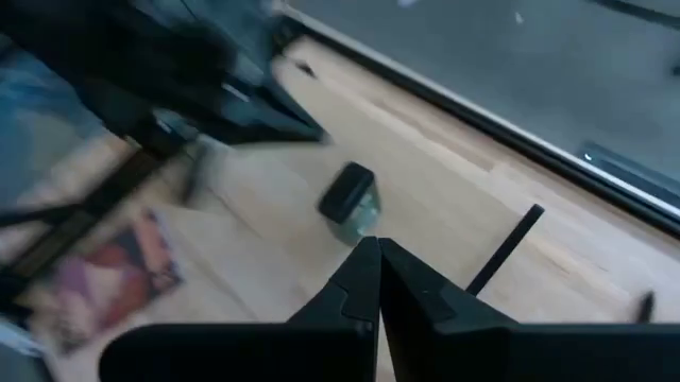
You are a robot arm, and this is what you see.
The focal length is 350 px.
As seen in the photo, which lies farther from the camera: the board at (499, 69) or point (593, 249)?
The board at (499, 69).
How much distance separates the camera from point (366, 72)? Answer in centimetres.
66.0 centimetres.
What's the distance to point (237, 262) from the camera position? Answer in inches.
21.4 inches.
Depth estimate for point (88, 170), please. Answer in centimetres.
67.5 centimetres.
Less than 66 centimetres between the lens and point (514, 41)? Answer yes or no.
No.
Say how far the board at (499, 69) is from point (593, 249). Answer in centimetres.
132.5 centimetres.
